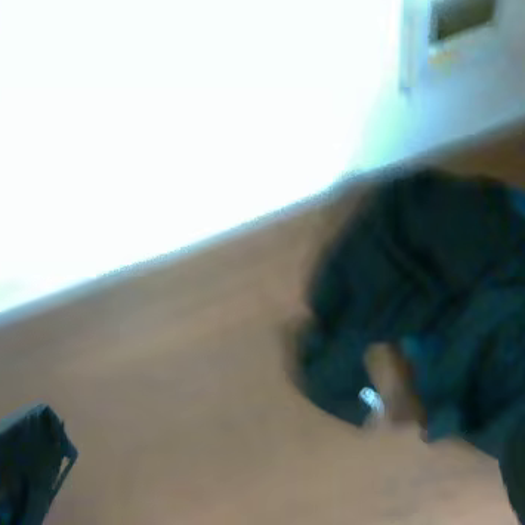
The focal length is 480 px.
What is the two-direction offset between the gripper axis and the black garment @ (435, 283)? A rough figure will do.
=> right: 16 cm, down: 17 cm
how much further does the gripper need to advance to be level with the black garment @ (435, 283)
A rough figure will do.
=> 38 cm
